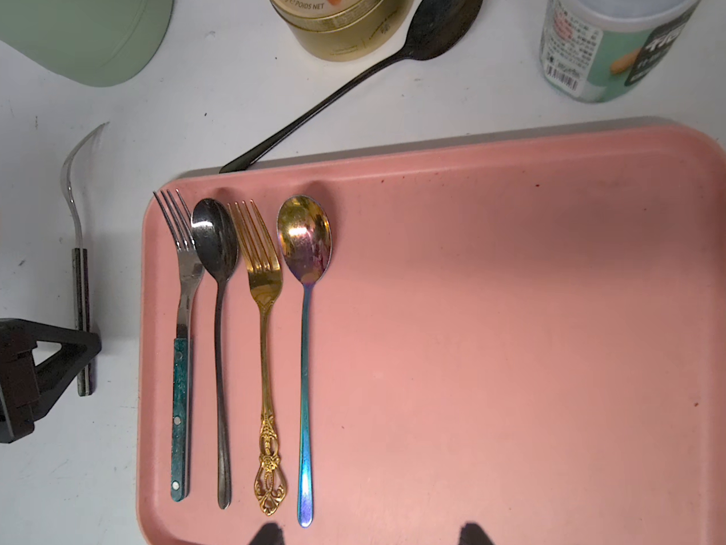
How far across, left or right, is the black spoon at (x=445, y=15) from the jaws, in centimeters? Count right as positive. +4
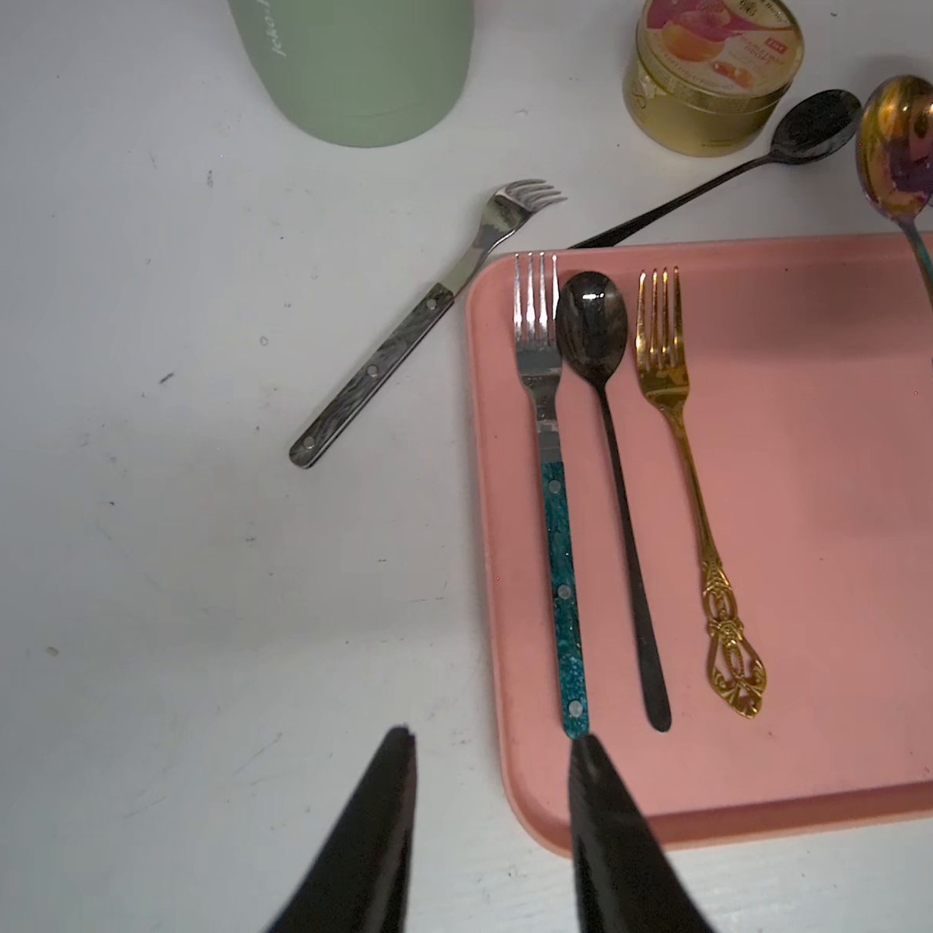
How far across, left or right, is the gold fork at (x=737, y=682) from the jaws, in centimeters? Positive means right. +11
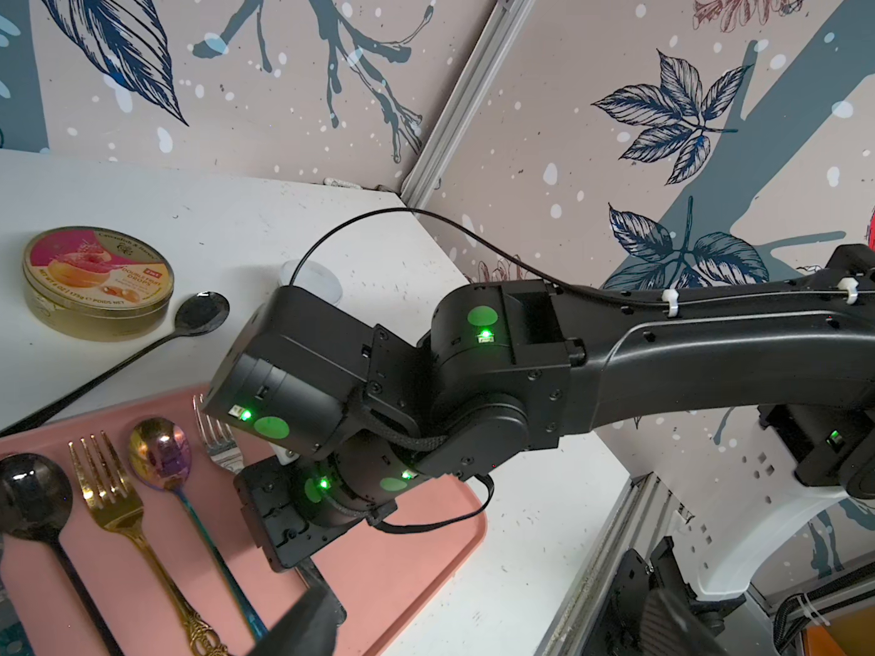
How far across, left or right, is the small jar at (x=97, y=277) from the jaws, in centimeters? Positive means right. -34
